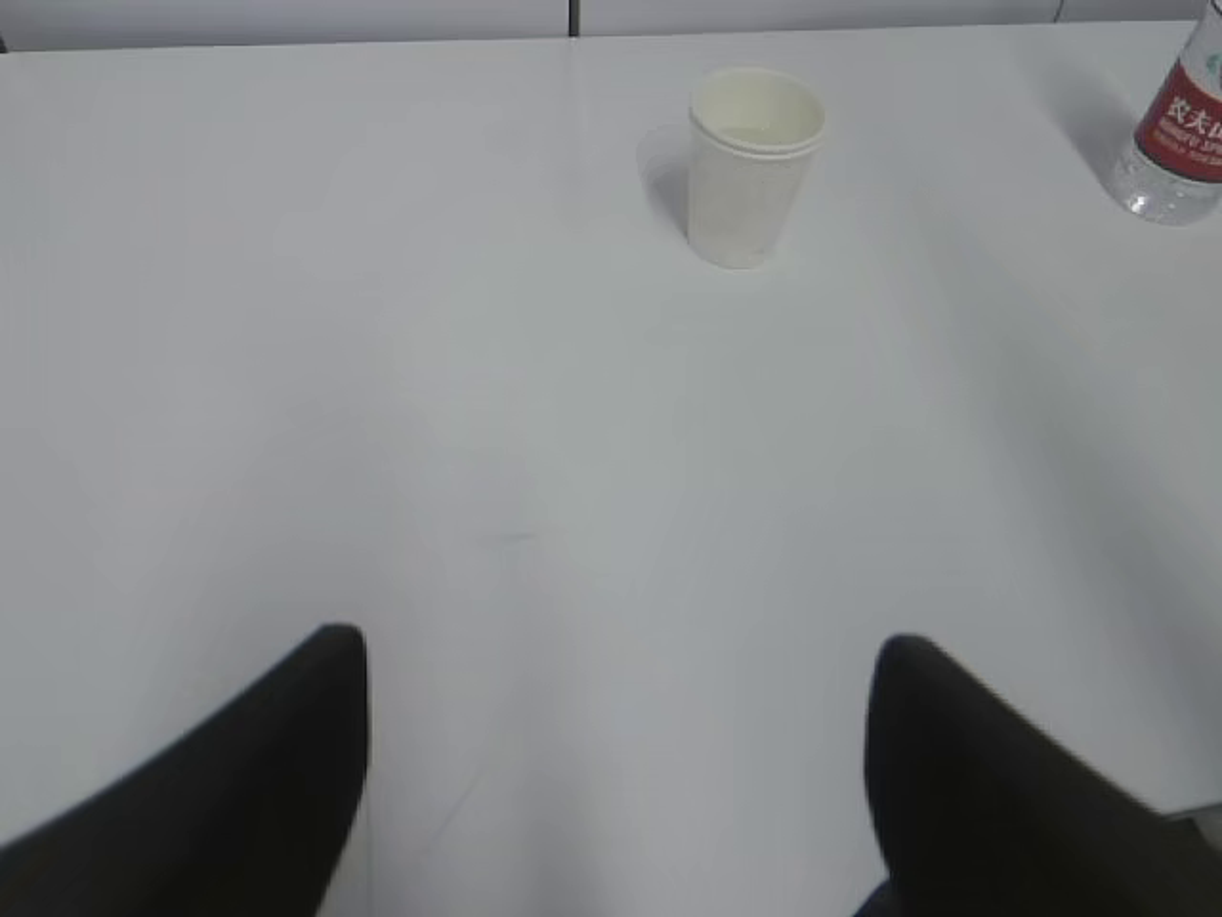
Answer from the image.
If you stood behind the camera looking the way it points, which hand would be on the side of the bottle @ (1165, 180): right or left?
right
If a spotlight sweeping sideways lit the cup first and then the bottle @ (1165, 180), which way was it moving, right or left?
right
